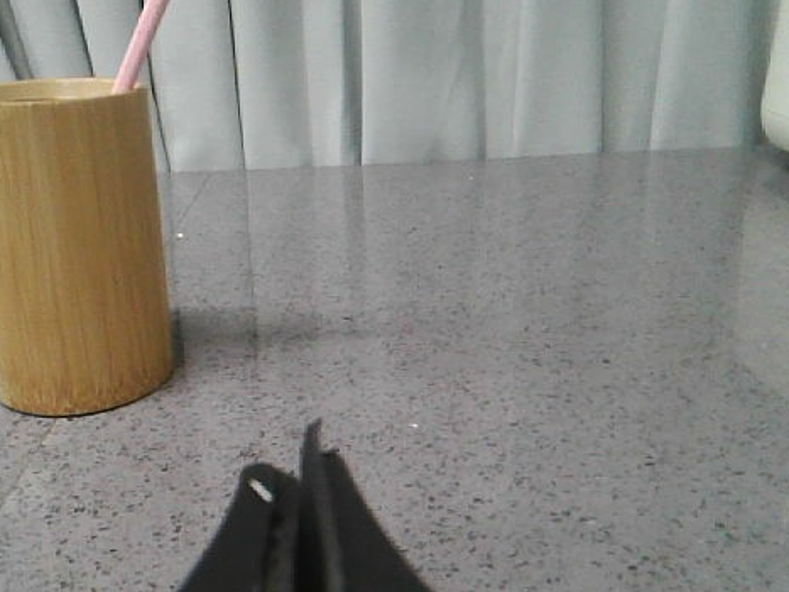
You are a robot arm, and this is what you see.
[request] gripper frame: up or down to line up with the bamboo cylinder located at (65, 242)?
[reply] Go down.
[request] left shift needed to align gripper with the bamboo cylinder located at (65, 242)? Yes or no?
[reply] Yes.
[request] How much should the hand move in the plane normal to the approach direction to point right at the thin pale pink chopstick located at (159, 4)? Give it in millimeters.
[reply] It's 51mm to the left and 63mm up.
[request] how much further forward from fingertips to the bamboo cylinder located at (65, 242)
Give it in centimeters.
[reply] Roughly 21.3cm.
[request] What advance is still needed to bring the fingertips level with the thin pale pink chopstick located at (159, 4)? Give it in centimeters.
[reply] Estimated 24.0cm.
